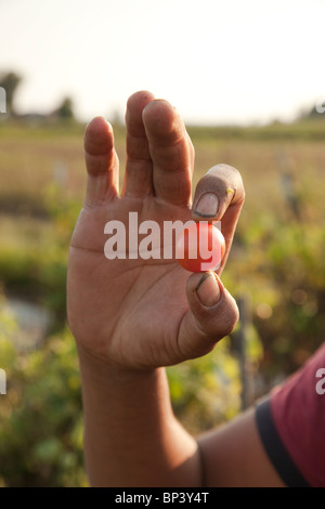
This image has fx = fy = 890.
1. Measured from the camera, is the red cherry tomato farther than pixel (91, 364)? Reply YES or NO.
NO.
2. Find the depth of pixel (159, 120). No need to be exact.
47 centimetres.
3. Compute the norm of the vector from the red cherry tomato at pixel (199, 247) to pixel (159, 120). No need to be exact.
7 centimetres.
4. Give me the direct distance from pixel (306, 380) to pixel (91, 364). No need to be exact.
17 centimetres.
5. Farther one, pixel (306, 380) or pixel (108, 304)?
Pixel (306, 380).
